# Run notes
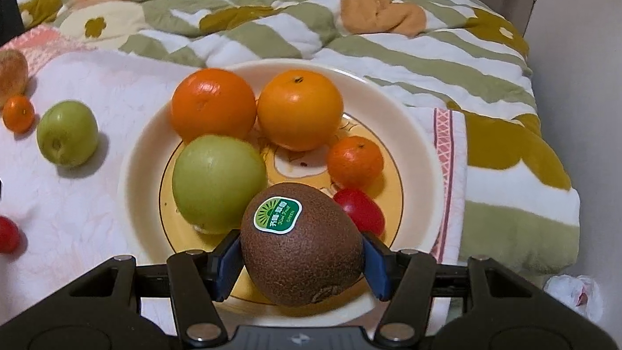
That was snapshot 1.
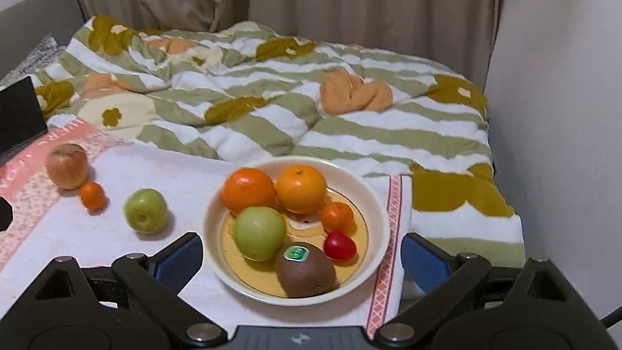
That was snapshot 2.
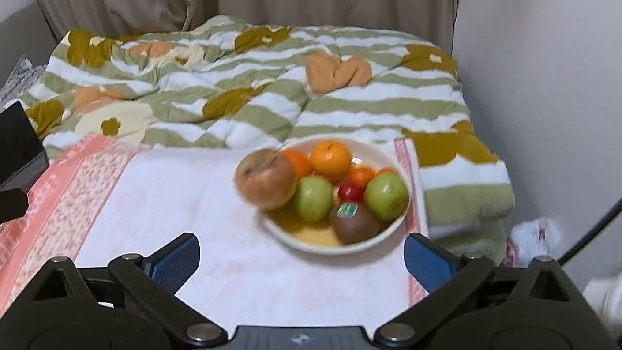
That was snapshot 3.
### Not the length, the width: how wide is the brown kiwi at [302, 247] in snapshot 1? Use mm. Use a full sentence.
The width of the brown kiwi at [302, 247] in snapshot 1 is 45 millimeters.

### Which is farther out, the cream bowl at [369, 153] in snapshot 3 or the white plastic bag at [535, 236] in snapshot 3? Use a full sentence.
Given the cream bowl at [369, 153] in snapshot 3 and the white plastic bag at [535, 236] in snapshot 3, the farther one from the lens is the white plastic bag.

